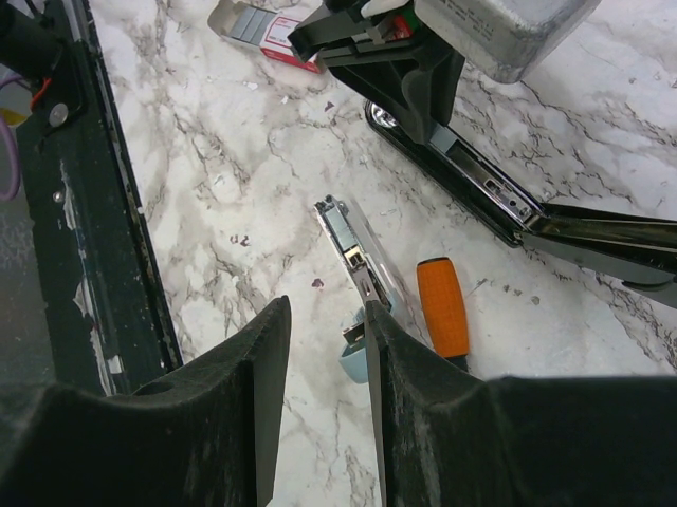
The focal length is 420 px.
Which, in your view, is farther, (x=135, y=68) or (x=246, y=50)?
(x=135, y=68)

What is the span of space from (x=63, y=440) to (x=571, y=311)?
0.922 ft

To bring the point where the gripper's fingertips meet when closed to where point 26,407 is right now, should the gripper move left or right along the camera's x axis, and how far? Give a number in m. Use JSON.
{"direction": "left", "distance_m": 0.020}

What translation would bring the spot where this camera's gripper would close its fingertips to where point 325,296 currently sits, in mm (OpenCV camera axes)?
(-7, 11, 172)

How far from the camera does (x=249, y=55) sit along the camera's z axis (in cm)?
39.9

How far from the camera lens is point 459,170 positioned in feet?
0.896

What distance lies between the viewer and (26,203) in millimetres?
470

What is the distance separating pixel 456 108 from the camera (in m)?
0.313

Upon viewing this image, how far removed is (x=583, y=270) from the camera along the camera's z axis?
262 mm

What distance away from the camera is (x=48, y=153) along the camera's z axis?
1.552 feet

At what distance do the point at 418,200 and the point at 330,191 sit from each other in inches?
2.86

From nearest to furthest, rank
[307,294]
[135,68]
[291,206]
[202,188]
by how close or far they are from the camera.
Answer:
[307,294] → [291,206] → [202,188] → [135,68]

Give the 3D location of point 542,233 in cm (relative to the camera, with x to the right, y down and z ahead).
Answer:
(11.4, -1.3, 23.5)

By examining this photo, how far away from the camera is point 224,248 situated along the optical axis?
1.191 feet

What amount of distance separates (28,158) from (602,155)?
1.925 feet

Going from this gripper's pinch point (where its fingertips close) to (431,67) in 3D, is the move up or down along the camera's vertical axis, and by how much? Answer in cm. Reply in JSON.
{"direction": "up", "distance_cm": 9.3}

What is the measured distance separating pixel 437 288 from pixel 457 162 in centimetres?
8.5

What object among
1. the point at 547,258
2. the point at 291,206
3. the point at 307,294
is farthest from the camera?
the point at 291,206

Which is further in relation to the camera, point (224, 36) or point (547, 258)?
point (224, 36)

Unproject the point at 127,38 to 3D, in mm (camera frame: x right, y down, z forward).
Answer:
(-246, -251, 470)

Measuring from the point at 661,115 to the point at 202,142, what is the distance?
0.366 metres

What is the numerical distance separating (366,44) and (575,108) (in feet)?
0.601

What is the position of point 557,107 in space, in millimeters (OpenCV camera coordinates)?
(151, -105, 287)

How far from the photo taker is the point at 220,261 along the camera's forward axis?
1.188 ft

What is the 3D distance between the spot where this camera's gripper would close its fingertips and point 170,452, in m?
0.097

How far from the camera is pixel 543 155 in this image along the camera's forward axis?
0.933 ft
